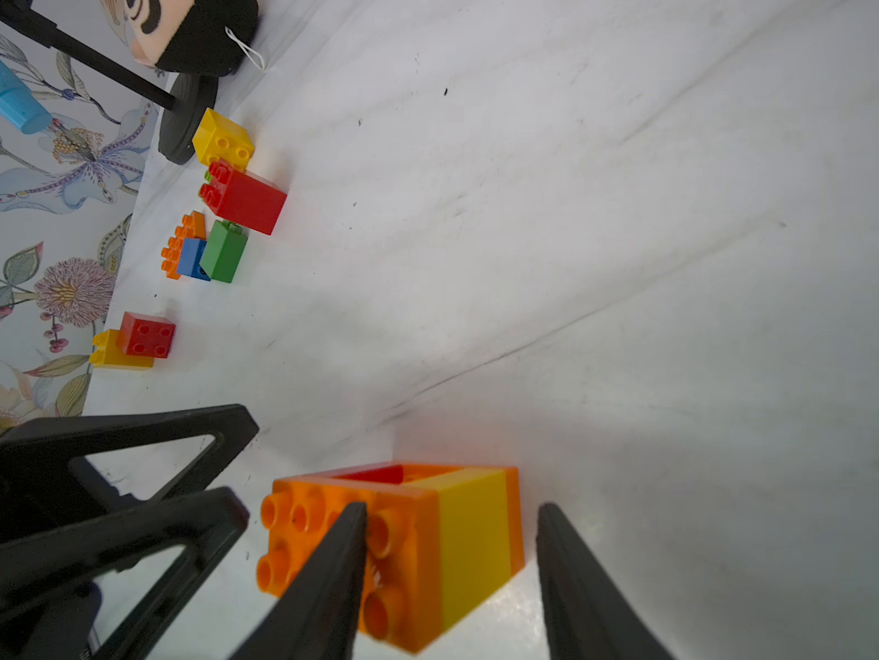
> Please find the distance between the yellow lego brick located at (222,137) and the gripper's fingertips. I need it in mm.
327 mm.
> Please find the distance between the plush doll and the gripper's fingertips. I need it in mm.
424 mm.
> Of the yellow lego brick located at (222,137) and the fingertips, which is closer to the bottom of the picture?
The fingertips.
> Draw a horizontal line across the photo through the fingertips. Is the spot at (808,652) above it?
No.
